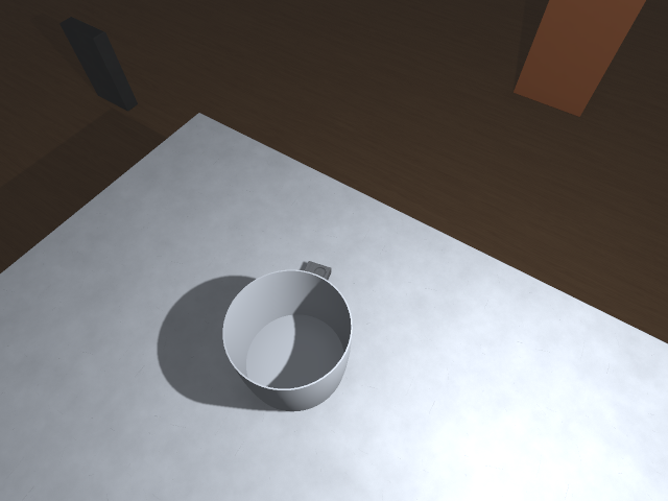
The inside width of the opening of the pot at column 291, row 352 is 19.5 cm.
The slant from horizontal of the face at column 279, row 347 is 0°.
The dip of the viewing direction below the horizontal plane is 57°.
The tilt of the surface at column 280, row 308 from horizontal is 85°.
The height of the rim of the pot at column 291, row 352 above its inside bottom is 15.2 cm.
